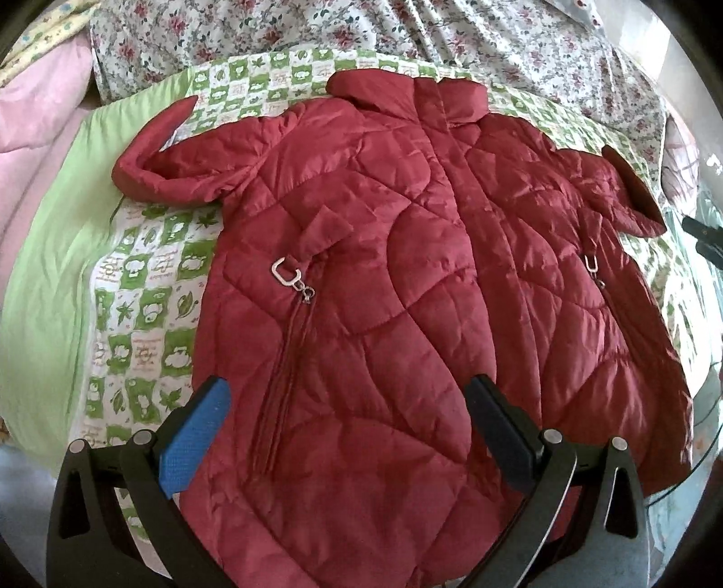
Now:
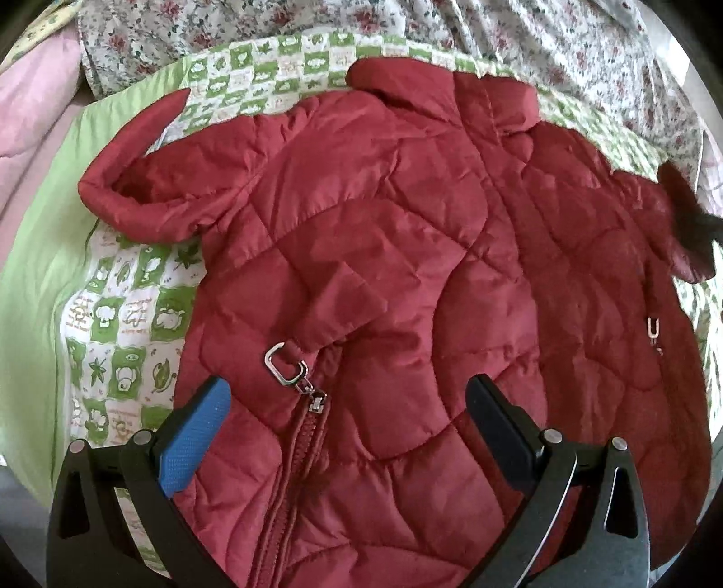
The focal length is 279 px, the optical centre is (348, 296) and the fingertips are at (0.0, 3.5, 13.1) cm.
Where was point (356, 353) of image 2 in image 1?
[334, 262]
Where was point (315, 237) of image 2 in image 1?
[305, 193]
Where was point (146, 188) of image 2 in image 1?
[173, 169]
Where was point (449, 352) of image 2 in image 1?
[399, 262]
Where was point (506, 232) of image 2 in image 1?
[445, 190]
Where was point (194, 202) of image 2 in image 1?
[218, 175]
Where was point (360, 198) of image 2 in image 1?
[335, 170]
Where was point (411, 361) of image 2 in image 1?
[372, 267]
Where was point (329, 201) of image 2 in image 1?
[314, 172]
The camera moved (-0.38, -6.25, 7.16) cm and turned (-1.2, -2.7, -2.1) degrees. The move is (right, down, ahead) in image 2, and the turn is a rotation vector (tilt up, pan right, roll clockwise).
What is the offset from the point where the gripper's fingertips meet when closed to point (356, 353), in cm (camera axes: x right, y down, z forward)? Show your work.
Match in image 1: (334, 262)
Lens distortion: small
With the camera's turn undone = (334, 262) rotated by (1.2, 2.7, 2.1) degrees = (349, 256)
Shift in y = 256 - 353 = -97 px
Pixels from centre = 256 - 296 = -40 px
Depth = (focal length · move down - pixels from centre · move ahead) / shift = (279 · (-6.25) - (-40) · 7.16) / (-97) = (-1743.75 - (-286.4)) / (-97) = -1457.35 / (-97) = 15.0 cm
Right of the camera = (x - centre x) · depth / focal length = (356 - 348) · 15.0 / 279 = 0.4 cm
Down from the camera = (y - centre y) · depth / focal length = (353 - 296) · 15.0 / 279 = 3.1 cm
From the fingertips = (right, down, depth) - fingertips = (0.4, 3.1, 15.0) - (0.0, 3.5, 13.1) = (0.4, -0.4, 1.9) cm
Between the fingers? no
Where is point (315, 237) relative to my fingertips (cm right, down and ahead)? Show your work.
Match in image 1: (305, 193)
Lens distortion: too large to triangulate
Depth by eye ≈ 16.9 cm
Right of the camera = (x - centre x) · depth / focal length = (315 - 348) · 16.9 / 279 = -2.0 cm
Down from the camera = (y - centre y) · depth / focal length = (237 - 296) · 16.9 / 279 = -3.6 cm
From the fingertips = (right, down, depth) - fingertips = (-2.0, -3.6, 16.9) - (0.0, 3.5, 13.1) = (-2.0, -7.1, 3.8) cm
Between the fingers? no
